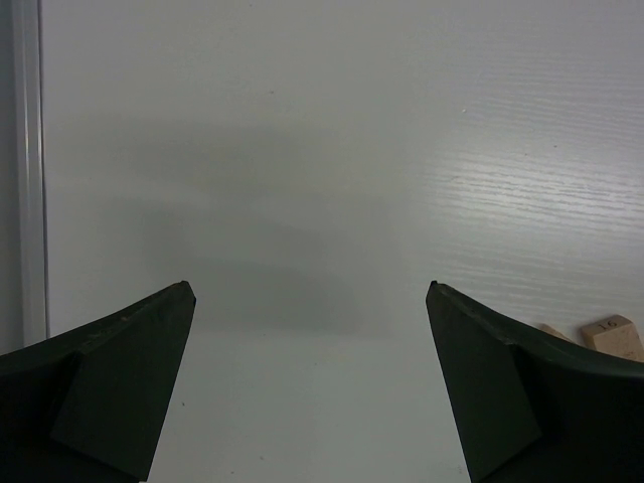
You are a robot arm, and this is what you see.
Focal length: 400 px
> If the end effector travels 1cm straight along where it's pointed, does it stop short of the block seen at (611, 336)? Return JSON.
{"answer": true}
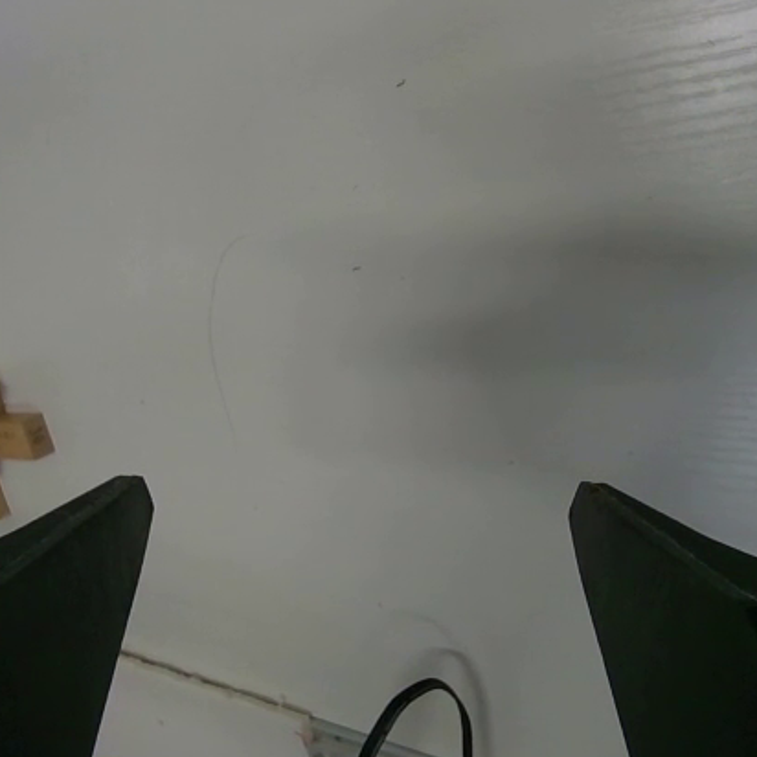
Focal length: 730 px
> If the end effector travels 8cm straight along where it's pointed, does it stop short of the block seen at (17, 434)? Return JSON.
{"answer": true}
